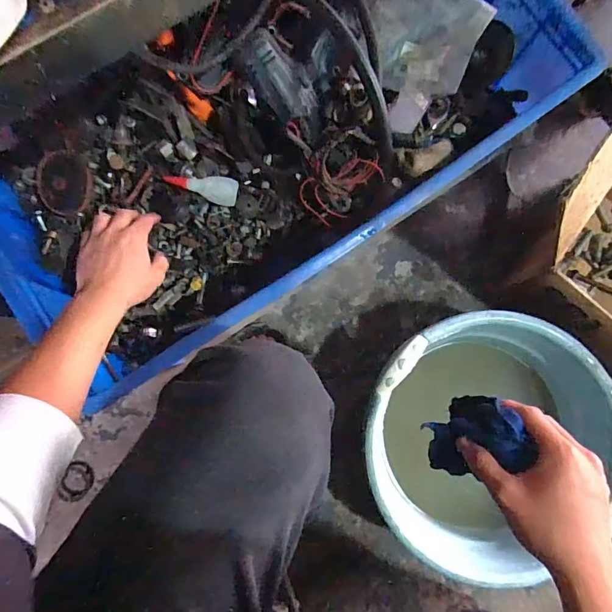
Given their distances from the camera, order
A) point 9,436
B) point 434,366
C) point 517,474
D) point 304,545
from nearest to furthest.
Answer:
1. point 9,436
2. point 517,474
3. point 304,545
4. point 434,366

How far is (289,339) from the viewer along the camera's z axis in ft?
2.693

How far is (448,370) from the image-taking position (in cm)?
89.6

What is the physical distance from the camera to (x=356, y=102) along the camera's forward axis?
1.747 feet

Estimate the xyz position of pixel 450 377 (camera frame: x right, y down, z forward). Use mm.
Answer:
(294, 145, 896)

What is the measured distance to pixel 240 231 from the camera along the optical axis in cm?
62.7

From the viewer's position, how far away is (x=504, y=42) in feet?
1.903

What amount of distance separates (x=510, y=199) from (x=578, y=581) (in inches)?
28.30

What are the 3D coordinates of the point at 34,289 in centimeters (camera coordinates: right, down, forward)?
(-30.1, -1.9, 48.8)

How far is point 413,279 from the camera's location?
84.1 centimetres

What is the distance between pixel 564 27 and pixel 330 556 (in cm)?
86.9

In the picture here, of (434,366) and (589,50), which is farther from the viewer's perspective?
(434,366)

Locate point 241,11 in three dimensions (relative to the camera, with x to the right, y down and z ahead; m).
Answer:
(-0.075, -0.342, 0.509)

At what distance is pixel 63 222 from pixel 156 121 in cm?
18.4

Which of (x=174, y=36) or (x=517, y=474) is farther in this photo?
(x=174, y=36)

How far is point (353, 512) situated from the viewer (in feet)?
2.557

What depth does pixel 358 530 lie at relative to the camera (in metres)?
0.773

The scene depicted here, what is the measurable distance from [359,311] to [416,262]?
0.144 meters

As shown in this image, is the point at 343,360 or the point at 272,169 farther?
the point at 343,360

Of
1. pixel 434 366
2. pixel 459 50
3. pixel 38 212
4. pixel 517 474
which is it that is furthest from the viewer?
pixel 434 366

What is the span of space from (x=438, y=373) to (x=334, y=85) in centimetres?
59.9

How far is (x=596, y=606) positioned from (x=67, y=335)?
18.49 inches

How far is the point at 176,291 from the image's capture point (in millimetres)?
588
